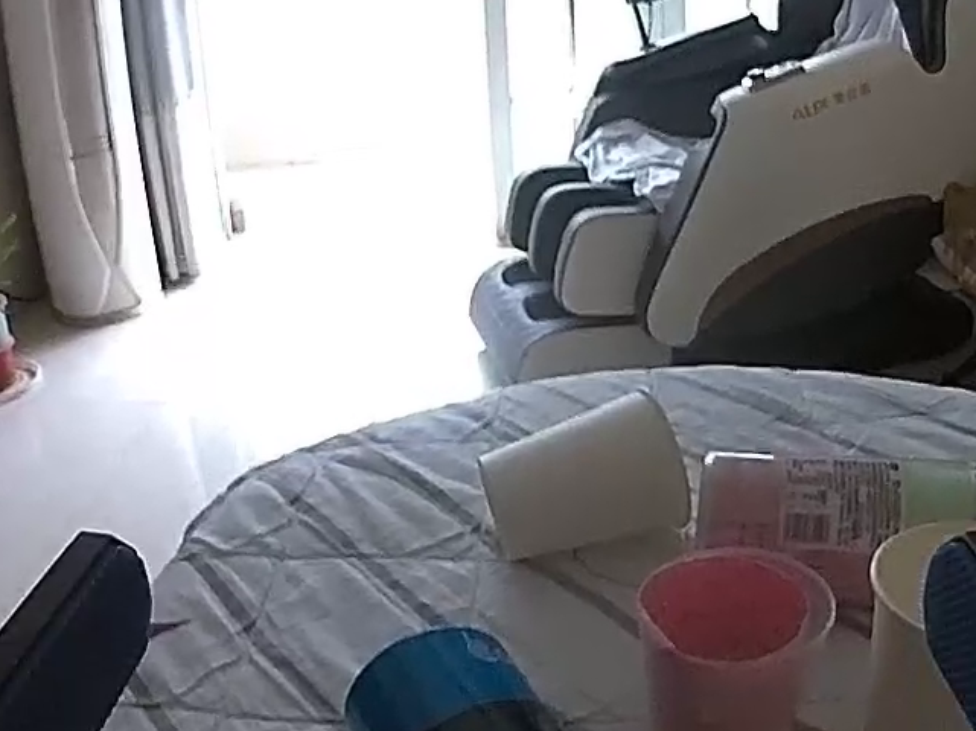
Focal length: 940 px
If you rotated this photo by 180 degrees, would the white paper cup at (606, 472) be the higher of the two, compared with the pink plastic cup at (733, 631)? No
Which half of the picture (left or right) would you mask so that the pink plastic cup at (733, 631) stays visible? Left
